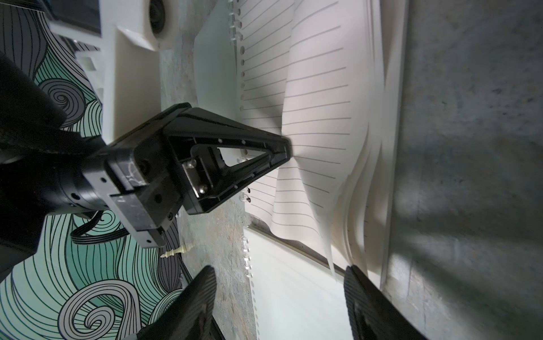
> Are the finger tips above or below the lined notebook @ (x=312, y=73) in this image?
below
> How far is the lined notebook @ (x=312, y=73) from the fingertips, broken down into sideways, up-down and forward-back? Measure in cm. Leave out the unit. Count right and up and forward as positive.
+2.3, +8.3, +7.4
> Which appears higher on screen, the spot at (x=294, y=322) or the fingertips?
the fingertips
